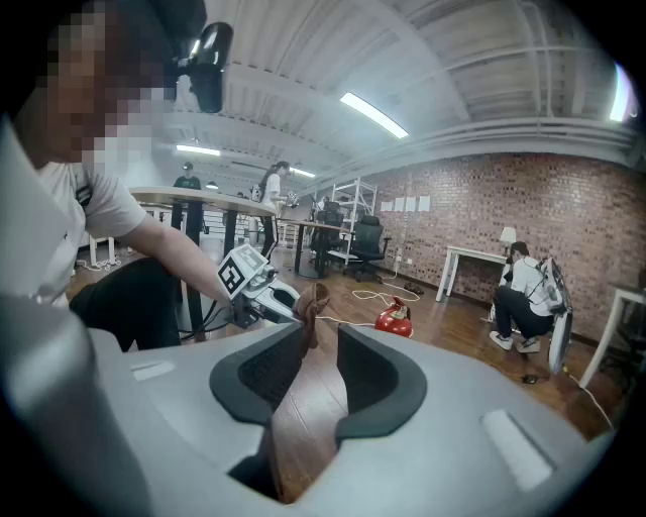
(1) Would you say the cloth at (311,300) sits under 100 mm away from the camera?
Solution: No
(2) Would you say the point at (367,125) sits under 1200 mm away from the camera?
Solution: No
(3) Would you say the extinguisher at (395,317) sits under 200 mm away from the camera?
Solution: No
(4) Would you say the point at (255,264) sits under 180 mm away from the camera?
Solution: No
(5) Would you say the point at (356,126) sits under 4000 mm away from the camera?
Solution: Yes
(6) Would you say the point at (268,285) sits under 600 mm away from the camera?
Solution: Yes
